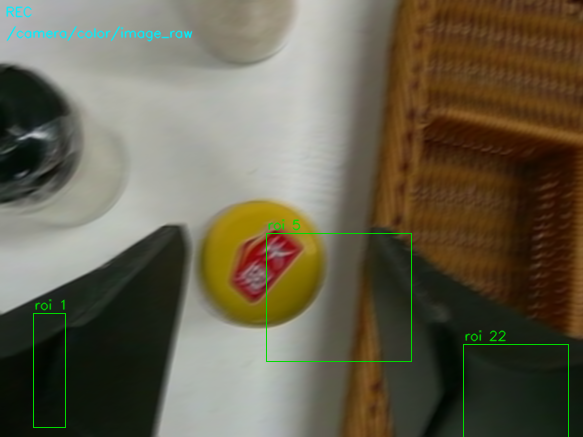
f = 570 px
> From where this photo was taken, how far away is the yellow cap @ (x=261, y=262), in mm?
149 mm
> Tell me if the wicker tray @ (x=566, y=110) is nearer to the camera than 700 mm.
Yep
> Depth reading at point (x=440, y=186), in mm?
342 mm
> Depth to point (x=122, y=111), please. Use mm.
336 mm
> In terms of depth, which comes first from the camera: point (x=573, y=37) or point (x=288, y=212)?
Point (x=288, y=212)
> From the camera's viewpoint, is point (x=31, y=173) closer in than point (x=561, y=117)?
Yep
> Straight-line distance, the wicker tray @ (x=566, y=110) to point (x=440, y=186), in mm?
97 mm
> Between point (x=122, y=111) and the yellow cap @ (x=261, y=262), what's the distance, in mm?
222 mm
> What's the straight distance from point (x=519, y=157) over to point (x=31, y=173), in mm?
263 mm
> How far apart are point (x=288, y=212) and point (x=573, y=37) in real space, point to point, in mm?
297 mm
